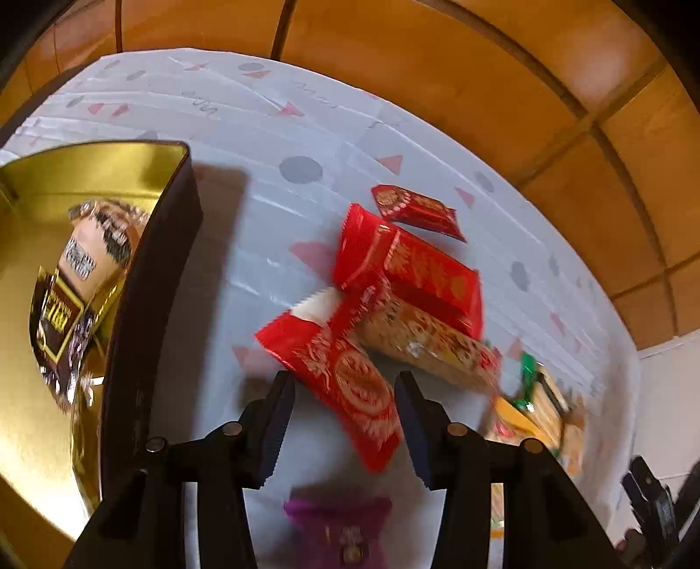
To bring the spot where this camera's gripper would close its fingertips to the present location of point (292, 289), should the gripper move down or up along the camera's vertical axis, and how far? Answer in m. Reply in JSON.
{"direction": "up", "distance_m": 0.043}

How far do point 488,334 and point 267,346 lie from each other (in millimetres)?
158

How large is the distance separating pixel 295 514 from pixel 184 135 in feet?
0.868

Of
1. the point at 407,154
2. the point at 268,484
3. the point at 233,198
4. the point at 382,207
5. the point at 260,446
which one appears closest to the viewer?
the point at 260,446

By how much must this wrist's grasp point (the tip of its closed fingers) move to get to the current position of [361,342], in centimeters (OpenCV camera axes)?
(0.9, -1.6, 0.4)

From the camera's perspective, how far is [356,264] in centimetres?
15.1

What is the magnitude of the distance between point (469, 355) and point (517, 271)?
0.457 feet

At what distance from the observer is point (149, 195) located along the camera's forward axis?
12.4cm

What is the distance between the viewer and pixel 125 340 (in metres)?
0.071

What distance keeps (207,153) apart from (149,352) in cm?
14.2

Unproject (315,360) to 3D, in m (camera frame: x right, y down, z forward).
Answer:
(-0.013, 0.025, 0.118)

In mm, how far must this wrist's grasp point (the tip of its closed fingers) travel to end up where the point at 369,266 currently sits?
62

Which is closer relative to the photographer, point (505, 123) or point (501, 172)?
point (505, 123)

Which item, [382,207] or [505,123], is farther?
[505,123]

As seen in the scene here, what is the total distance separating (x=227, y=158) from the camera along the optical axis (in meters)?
0.156

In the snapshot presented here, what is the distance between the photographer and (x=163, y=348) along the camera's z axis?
11.3 centimetres

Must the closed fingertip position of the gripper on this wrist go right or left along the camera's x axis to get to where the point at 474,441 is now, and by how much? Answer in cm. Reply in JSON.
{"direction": "right", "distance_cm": 4.0}

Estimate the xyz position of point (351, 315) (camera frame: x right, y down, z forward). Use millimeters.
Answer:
(4, 5, 134)

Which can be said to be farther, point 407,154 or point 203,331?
point 407,154

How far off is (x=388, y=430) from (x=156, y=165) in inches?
7.25

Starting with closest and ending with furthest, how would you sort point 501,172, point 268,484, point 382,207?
point 268,484
point 382,207
point 501,172

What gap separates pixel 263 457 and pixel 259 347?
2.74 inches

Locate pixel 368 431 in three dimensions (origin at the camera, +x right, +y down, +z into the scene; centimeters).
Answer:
(1.1, 5.9, 11.6)

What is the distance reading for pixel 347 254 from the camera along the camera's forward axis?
153 mm

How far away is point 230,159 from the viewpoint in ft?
0.513

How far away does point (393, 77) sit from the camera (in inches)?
9.25

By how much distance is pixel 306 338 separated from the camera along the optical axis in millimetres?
122
